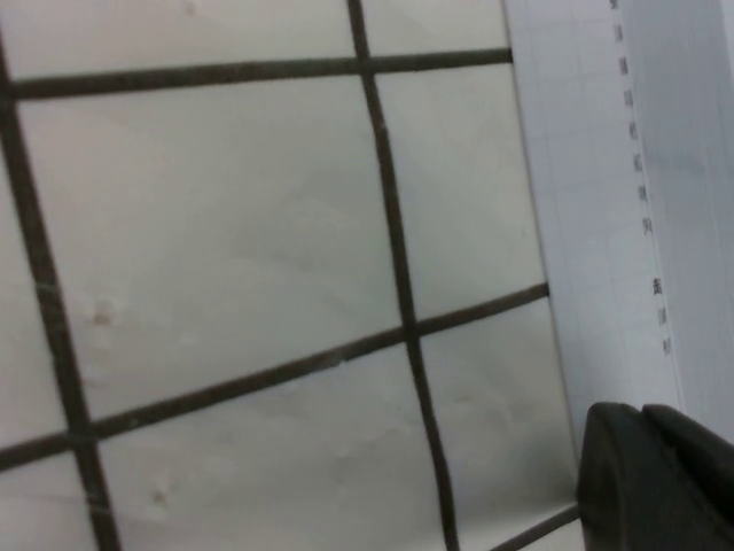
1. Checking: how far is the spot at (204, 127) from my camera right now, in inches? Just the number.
4.2
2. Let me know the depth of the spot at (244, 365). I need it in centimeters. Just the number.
11.0
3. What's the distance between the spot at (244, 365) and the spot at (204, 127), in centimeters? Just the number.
3.8
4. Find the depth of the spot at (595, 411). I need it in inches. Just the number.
4.3
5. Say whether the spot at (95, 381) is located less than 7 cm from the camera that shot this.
No.
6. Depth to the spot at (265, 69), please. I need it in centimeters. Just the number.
11.2
